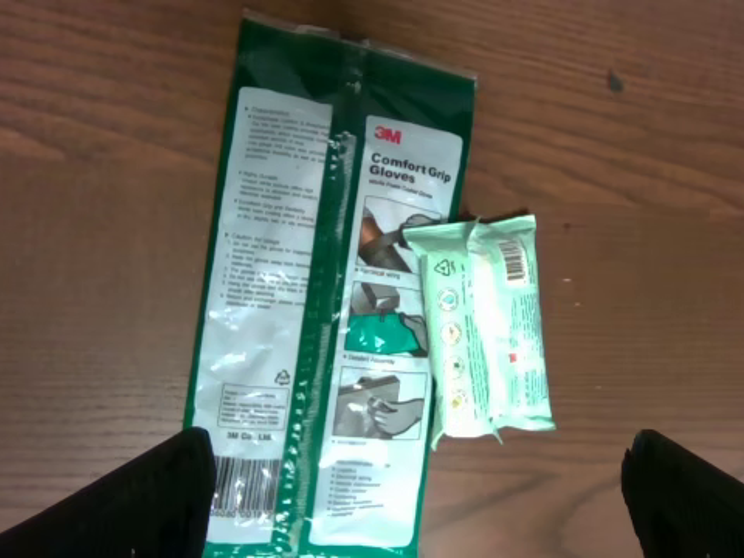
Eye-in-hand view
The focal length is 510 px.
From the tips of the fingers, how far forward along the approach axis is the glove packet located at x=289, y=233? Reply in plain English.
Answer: 18.3 centimetres forward.
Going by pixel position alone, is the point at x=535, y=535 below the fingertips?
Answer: Yes.
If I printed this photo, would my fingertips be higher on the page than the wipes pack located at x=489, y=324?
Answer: No.
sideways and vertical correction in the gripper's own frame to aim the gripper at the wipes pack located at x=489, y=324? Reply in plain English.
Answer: Aligning the claw with the wipes pack located at x=489, y=324 in the gripper frame takes 4.2 centimetres to the right and 7.8 centimetres down.
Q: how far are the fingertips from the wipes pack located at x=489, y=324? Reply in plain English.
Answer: Approximately 19.8 centimetres.
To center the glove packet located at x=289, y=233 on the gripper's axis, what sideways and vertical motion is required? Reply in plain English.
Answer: It's 6.8 centimetres to the left and 2.5 centimetres down.
